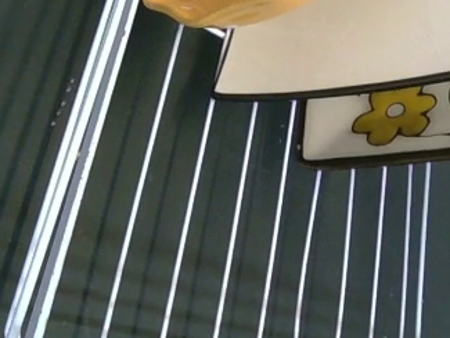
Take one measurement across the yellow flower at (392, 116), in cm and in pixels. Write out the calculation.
Actual span ≈ 4.5 cm
Edge pixels: (354, 123), (429, 111)
Apparent span = √((429 − 354)² + (123 − 111)²) = 76 px
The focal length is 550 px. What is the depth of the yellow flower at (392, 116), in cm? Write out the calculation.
Depth = focal length × actual span ÷ apparent span = 550 × 4.5 ÷ 76 = 32.6 cm
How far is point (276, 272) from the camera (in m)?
0.349
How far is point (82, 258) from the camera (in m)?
0.277
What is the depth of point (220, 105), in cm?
34.9
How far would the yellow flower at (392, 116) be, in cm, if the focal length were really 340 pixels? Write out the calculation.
Depth = focal length × actual span ÷ apparent span = 340 × 4.5 ÷ 76 = 20.1 cm
